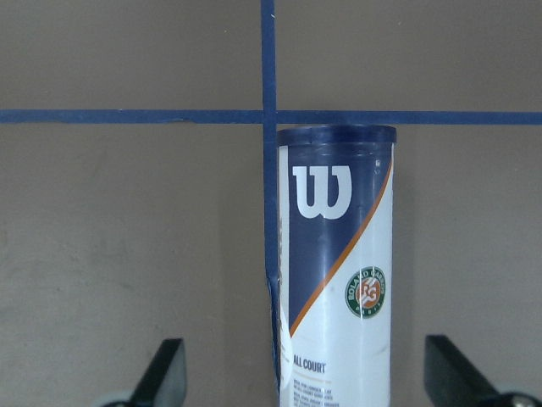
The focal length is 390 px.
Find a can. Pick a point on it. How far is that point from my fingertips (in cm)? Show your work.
Where the fingertips would meet: pixel (301, 345), depth ≈ 16.0 cm
Can: pixel (335, 169), depth ≈ 22.2 cm
Ahead = object depth - fingertip depth = 22.2 - 16.0 = 6.2 cm
Right of the fingertips ≈ 2.4 cm
Down from the fingertips ≈ -7.7 cm
Straight-line distance = √(ahead² + right² + down²) = √(6.2² + 2.4² + (-7.7)²) = 10.2 cm
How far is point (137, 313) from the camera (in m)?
0.297
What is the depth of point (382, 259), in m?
0.235
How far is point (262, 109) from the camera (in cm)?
29.2
